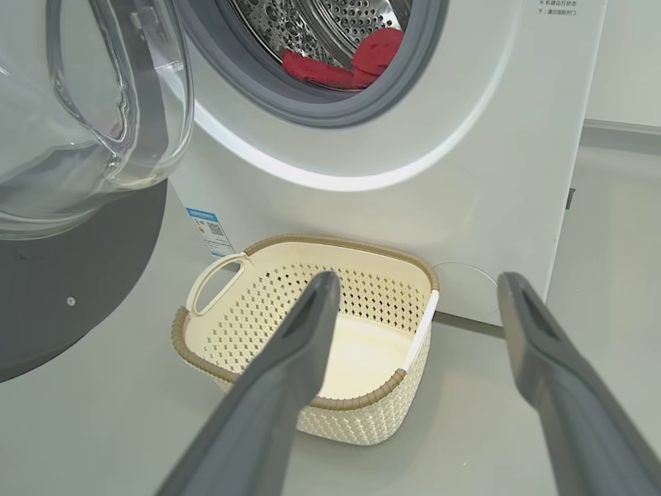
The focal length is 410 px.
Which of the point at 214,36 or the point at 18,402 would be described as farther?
the point at 18,402

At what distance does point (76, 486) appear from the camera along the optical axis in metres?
0.497

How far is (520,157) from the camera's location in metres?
0.345

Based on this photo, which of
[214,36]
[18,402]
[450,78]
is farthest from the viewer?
[18,402]

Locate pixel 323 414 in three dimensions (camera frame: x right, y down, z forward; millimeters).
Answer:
(-6, 157, 390)

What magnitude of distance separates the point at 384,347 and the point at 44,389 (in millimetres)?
474

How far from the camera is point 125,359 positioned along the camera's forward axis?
24.88 inches

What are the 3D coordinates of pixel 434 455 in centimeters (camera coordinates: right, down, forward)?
(11.2, 22.7, 42.9)

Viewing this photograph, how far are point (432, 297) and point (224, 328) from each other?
0.260 meters

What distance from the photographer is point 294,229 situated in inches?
22.64

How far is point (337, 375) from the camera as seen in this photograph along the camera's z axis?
53.2cm

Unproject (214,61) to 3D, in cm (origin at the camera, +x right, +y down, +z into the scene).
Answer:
(-12.7, -20.7, 47.3)

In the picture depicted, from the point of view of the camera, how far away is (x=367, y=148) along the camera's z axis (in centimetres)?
44.4

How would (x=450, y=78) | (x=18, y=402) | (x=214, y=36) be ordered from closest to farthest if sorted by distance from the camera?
(x=450, y=78), (x=214, y=36), (x=18, y=402)

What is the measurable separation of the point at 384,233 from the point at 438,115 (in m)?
0.165

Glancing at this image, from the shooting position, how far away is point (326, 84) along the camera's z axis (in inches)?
19.00

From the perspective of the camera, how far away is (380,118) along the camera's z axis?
413 mm

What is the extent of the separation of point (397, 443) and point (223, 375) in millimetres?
205

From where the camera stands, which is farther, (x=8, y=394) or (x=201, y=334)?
(x=8, y=394)

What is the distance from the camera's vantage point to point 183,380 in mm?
580

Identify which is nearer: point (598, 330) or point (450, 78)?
point (450, 78)

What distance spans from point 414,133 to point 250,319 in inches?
12.71

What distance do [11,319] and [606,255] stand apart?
2.344 ft
